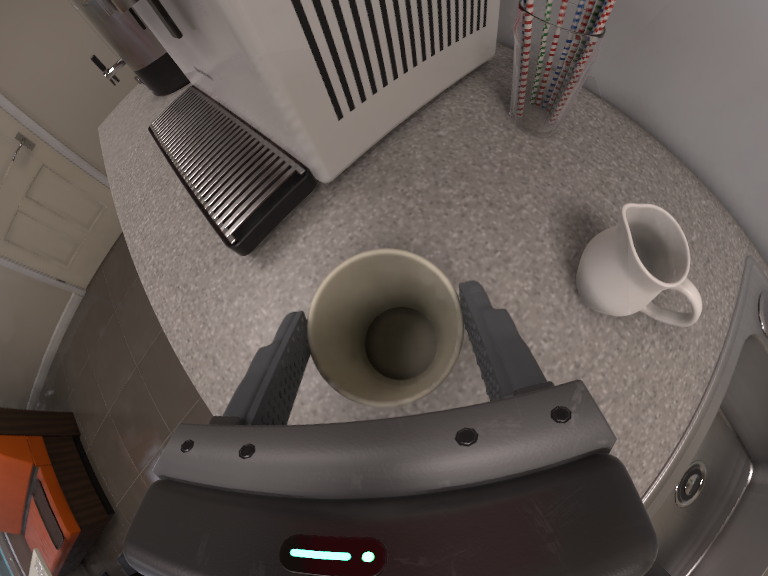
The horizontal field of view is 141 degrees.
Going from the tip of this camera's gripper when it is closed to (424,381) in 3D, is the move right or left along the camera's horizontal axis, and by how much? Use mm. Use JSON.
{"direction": "right", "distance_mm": 23}

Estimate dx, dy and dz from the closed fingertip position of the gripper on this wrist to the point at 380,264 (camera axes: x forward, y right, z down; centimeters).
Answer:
(1.4, -0.1, -2.6)

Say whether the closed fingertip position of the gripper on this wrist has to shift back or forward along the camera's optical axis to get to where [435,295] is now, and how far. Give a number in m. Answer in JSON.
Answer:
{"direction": "forward", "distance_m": 0.021}

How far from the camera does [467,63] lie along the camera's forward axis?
30.0 cm

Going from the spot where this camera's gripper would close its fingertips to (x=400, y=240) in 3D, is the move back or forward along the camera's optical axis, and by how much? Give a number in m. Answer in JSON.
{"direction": "forward", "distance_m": 0.135}

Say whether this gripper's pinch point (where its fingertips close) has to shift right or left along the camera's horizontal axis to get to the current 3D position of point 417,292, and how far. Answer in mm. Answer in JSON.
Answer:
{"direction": "right", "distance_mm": 22}

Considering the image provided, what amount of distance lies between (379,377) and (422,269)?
9.2 centimetres

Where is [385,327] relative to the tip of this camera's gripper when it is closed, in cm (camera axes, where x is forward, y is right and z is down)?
(8.2, 0.2, 1.7)

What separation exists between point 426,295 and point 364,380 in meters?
0.064

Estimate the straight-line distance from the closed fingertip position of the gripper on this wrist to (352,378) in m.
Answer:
0.043

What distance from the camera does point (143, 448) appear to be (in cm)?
119.4

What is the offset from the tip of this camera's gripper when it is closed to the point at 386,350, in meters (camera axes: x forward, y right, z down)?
(0.077, 0.003, 0.034)

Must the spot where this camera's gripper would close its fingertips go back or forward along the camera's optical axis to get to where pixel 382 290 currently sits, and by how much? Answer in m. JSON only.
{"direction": "forward", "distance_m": 0.049}

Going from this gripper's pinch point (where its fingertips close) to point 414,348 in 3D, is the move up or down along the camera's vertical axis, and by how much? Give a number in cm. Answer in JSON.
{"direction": "down", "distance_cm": 3.2}

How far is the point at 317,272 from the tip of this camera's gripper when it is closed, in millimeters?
155

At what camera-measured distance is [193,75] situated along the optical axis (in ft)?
1.046

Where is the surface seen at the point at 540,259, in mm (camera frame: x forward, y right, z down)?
(263, 145, -26)

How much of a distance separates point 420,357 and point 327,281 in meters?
0.104

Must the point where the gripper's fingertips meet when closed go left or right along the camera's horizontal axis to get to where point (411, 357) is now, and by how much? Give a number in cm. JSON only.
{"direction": "right", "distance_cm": 2.1}

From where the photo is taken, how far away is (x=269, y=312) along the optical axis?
0.290 metres
